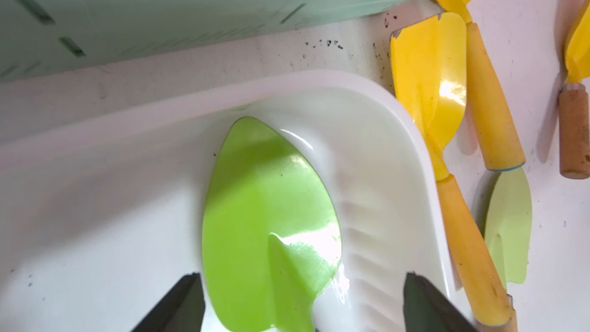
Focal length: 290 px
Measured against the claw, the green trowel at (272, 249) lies left.
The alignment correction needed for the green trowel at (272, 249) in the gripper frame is 1 centimetre to the left and 3 centimetres down.
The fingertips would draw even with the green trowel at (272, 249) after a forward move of 4 centimetres.
